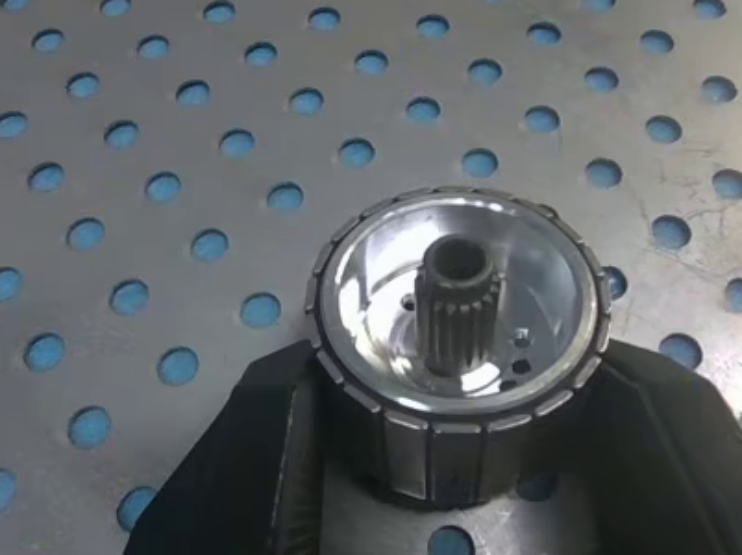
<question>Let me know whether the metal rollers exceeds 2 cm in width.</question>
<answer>Yes</answer>
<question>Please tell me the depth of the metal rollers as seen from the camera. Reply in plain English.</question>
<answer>It's 9.1 cm away.</answer>
